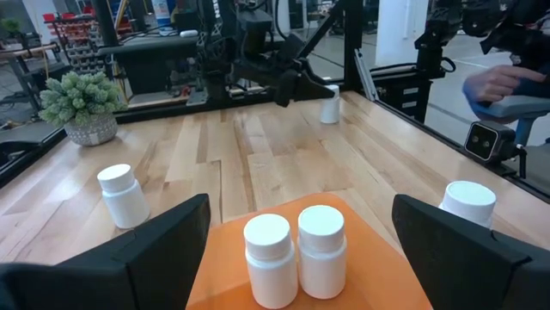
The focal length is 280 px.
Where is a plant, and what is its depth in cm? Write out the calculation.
Position in the image: (79, 97)
Opposite edges: (71, 72), (87, 123)
Span in pixels = sqrt((87 - 71)**2 + (123 - 72)**2) = 53 px
Real span ~ 10.4 cm
Depth = focal length * real span / span in pixels = 280 * 10.4 / 53 = 54.9 cm
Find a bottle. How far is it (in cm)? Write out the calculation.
Position in the image: (270, 253)
Opposite edges: (248, 265), (295, 257)
Span in pixels = sqrt((295 - 248)**2 + (265 - 257)**2) = 48 px
Real span ~ 3.8 cm
Depth = focal length * real span / span in pixels = 280 * 3.8 / 48 = 22.2 cm
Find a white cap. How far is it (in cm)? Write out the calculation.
Position in the image: (321, 235)
Opposite edges: (321, 205), (321, 251)
Span in pixels = 251 - 205 = 46 px
Real span ~ 3.7 cm
Depth = focal length * real span / span in pixels = 280 * 3.7 / 46 = 22.5 cm
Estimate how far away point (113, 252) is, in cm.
6.2
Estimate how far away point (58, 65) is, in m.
3.428
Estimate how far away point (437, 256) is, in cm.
8.1
